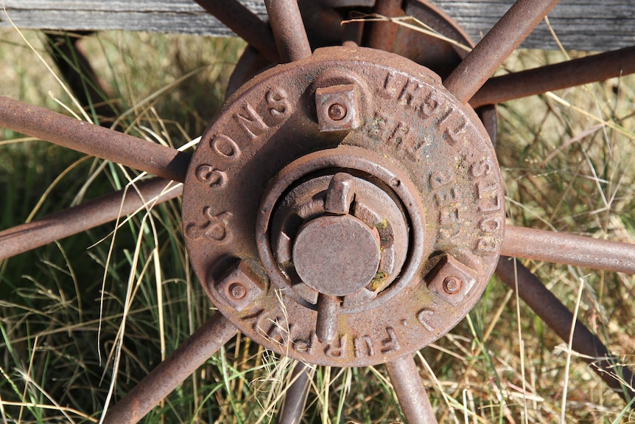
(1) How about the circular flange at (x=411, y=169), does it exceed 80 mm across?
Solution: Yep
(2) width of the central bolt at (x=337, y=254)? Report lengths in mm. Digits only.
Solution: 43
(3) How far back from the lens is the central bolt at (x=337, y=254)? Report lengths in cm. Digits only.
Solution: 48.5
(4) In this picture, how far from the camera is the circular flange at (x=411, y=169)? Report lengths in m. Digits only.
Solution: 0.501
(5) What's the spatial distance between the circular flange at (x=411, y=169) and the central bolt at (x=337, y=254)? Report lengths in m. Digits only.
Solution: 0.060
